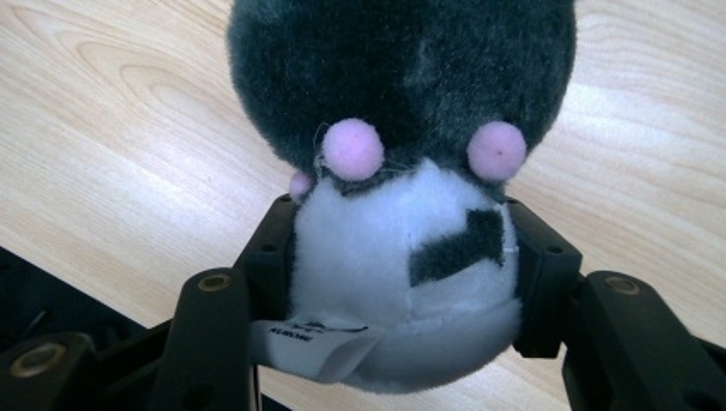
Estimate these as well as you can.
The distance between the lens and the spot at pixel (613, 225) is 21.3cm.
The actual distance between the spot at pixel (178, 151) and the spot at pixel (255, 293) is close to 18.2cm.
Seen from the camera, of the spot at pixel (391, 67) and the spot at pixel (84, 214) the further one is the spot at pixel (84, 214).
